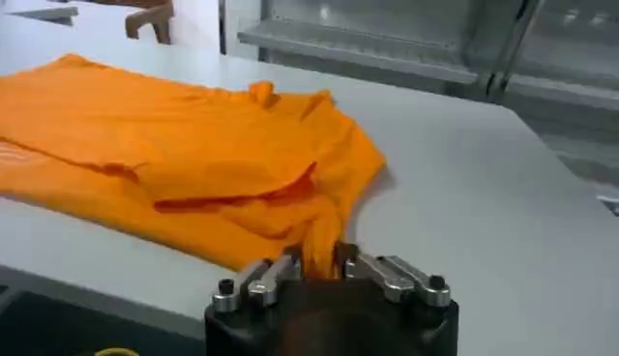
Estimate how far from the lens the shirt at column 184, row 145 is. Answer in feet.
1.2 feet.
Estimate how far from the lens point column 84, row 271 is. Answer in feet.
0.7 feet.
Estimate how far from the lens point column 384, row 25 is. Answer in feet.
4.7 feet.
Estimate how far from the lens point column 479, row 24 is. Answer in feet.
4.3 feet.
